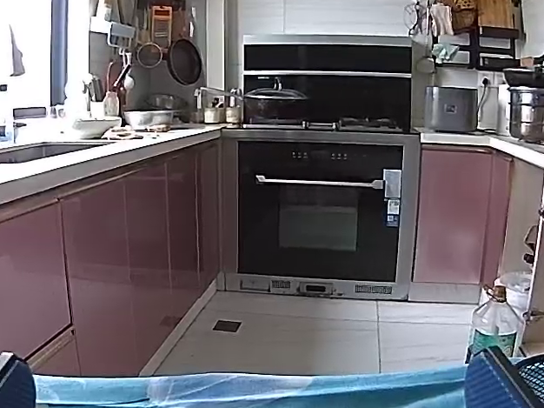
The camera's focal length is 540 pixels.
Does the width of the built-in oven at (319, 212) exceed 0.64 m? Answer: Yep.
